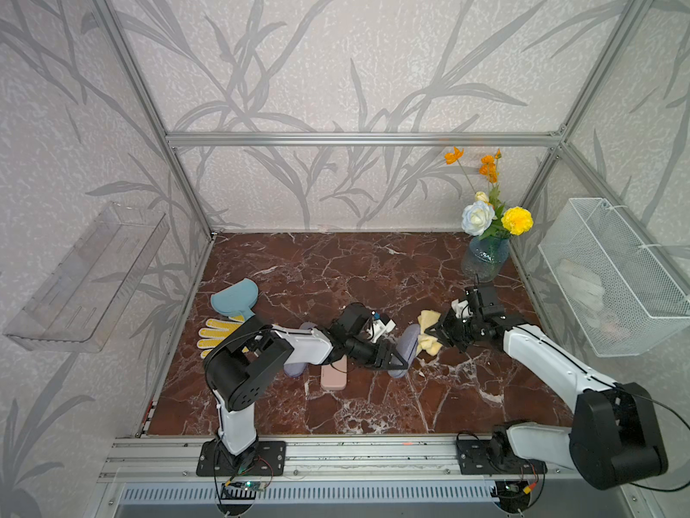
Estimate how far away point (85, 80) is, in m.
0.70
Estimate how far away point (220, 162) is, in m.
1.04
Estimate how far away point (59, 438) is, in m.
0.64
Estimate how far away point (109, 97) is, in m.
0.77
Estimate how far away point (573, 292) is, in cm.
78.5
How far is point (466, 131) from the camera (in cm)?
96.9
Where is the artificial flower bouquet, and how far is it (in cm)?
(488, 215), 79.9 cm
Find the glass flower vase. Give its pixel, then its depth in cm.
(481, 259), 100.4 cm
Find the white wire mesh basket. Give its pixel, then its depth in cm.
(630, 306), 61.7 cm
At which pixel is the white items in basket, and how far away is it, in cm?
(586, 288), 78.2 cm
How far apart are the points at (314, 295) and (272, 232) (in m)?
0.34
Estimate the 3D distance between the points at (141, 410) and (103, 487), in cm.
17.9
